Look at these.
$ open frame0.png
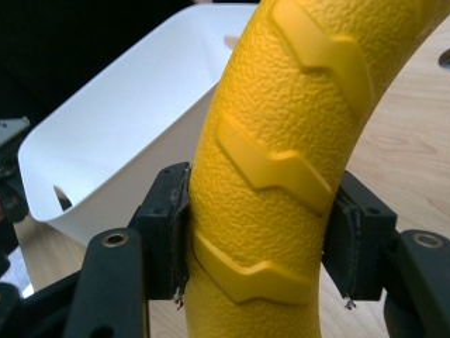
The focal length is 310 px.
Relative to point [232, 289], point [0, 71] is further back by 106.6 cm.
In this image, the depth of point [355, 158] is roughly 30.9 cm.
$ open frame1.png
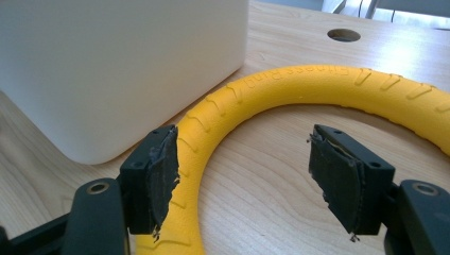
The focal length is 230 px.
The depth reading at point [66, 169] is 21.8 cm.
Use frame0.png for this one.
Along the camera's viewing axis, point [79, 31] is 123.0 cm out.
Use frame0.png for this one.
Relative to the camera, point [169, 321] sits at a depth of 28.6 cm.
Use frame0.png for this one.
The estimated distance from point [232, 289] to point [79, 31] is 142.7 cm.
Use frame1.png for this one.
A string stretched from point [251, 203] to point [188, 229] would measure 6.3 cm.
